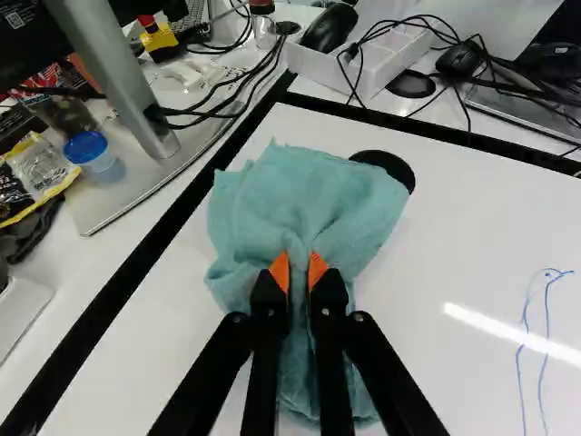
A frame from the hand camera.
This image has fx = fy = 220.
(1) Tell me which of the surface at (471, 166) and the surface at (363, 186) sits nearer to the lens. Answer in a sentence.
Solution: Between the surface at (471, 166) and the surface at (363, 186), the lens is nearest to the surface at (363, 186).
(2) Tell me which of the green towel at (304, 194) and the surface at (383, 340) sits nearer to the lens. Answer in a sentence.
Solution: Between the green towel at (304, 194) and the surface at (383, 340), the lens is nearest to the surface at (383, 340).
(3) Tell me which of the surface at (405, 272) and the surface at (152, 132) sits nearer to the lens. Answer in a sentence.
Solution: Between the surface at (405, 272) and the surface at (152, 132), the lens is nearest to the surface at (405, 272).
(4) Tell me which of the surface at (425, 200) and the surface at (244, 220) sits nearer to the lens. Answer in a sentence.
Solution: Between the surface at (425, 200) and the surface at (244, 220), the lens is nearest to the surface at (244, 220).
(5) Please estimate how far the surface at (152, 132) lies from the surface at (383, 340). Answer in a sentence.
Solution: In the real scene, the surface at (152, 132) and the surface at (383, 340) are separated by 14.4 in, point to point.
